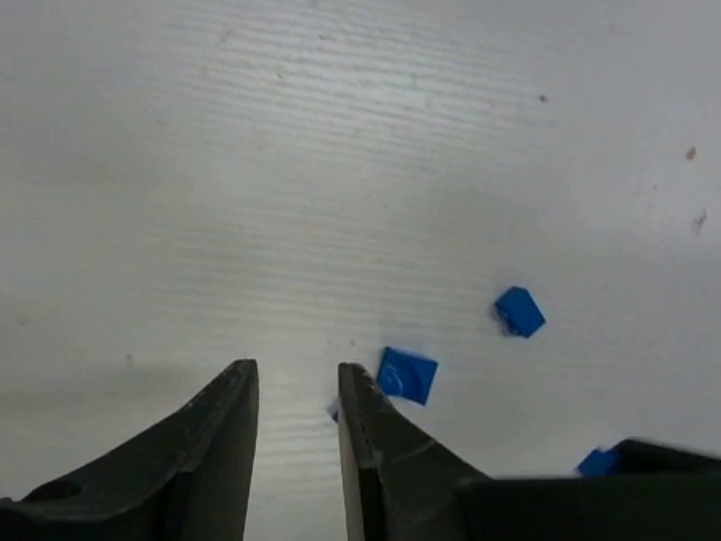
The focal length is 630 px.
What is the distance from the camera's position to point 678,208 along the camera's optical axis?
250mm

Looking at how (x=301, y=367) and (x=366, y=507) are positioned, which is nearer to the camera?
(x=366, y=507)

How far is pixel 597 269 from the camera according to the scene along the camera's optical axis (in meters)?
0.24

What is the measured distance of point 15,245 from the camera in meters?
0.17

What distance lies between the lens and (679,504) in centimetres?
3.3

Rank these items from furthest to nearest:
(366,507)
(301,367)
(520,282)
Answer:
1. (520,282)
2. (301,367)
3. (366,507)

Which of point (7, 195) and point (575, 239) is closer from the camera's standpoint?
point (7, 195)

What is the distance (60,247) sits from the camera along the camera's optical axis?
0.567ft

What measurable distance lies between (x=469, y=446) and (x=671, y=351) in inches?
3.78

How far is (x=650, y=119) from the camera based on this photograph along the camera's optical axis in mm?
241

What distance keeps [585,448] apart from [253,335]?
141mm

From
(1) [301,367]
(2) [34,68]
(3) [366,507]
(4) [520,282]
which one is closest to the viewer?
(3) [366,507]

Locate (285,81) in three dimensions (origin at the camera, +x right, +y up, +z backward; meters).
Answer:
(-0.023, 0.057, -0.191)

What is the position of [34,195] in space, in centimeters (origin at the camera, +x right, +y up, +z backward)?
(-9.0, 2.1, -16.9)

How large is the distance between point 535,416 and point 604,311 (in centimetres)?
4.8

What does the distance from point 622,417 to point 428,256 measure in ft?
0.36

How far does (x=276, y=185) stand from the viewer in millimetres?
193

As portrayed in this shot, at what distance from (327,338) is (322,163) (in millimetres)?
56

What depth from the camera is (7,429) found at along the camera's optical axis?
6.77 inches

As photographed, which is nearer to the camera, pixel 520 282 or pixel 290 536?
pixel 290 536

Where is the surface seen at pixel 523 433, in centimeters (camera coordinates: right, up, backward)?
(6.1, -6.1, -23.6)

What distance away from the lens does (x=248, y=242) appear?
192mm

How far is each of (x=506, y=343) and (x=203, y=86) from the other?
0.13m
